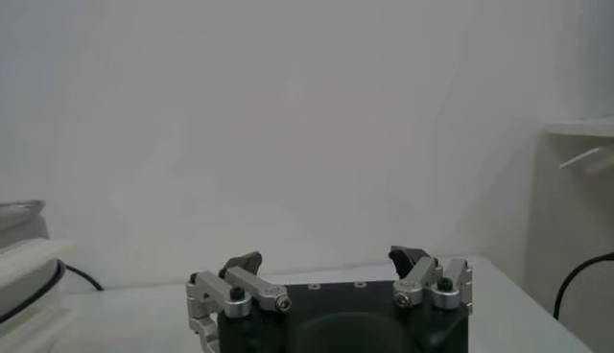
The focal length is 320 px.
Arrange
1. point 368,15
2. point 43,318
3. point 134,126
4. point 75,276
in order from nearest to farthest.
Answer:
point 43,318, point 368,15, point 134,126, point 75,276

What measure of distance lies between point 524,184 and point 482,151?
100 mm

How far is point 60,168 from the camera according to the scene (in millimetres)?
570

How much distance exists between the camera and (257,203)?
57.4 centimetres

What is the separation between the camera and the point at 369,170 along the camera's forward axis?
1.810 ft

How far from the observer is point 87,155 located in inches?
22.18

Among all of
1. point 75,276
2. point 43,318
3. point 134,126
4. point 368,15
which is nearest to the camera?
point 43,318

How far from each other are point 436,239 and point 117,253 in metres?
0.604

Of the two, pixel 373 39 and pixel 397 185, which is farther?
pixel 397 185

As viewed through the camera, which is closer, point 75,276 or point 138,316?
point 138,316

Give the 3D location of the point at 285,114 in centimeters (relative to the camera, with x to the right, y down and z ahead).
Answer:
(-4.1, -11.4, 53.4)

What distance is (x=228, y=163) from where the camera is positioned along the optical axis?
557mm

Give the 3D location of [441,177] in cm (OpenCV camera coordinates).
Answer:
(23.1, -0.8, 55.2)

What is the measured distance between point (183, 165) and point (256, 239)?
0.187 metres

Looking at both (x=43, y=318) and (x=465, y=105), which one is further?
(x=465, y=105)

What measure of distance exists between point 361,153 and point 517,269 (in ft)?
1.219

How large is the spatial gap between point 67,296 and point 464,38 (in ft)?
2.792

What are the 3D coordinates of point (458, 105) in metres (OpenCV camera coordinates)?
(0.246, -0.128, 0.522)

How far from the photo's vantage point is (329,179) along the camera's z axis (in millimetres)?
558

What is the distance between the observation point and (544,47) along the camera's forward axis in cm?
49.9

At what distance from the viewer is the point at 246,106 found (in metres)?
0.533

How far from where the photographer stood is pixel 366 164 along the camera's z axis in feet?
1.802

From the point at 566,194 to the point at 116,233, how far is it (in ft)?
2.647
